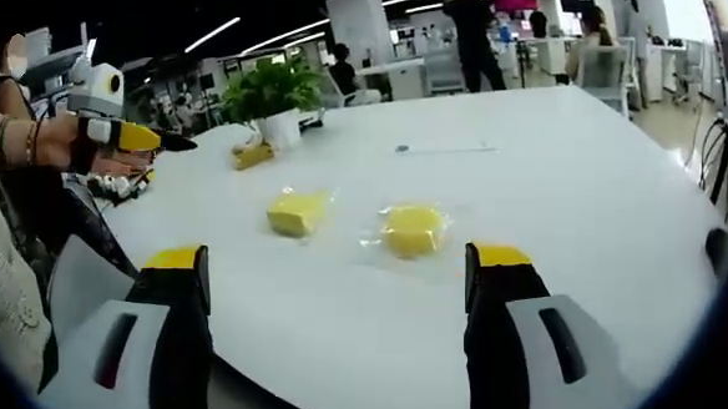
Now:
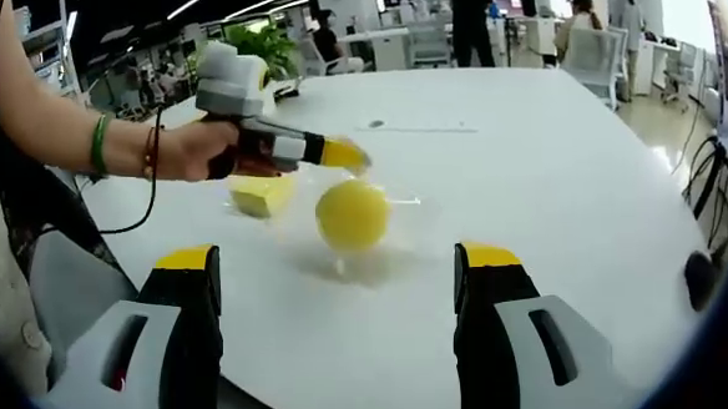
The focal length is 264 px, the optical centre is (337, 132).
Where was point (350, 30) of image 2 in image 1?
[366, 63]
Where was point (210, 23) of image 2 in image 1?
[226, 57]
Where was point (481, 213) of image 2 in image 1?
[505, 220]
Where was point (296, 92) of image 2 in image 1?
[319, 123]
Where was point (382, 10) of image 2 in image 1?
[396, 42]
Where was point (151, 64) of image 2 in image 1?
[168, 96]
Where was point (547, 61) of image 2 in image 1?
[560, 80]
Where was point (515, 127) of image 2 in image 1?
[531, 143]
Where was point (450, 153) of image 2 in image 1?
[472, 171]
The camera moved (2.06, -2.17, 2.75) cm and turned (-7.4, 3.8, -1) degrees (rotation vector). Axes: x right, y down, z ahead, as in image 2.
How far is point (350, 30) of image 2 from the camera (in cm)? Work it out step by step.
Same point in image 1: (366, 63)
Lens distortion: small
With the camera's turn undone = (366, 63) rotated by (7.4, -3.8, 1) degrees = (351, 26)
Disparity in y = 26 − 30 = -4 px, too small to triangulate
Depth by eye ≈ 485.2 cm
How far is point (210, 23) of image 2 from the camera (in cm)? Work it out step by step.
Same point in image 1: (226, 57)
Lens distortion: too large to triangulate
Depth by eye ≈ 536.6 cm
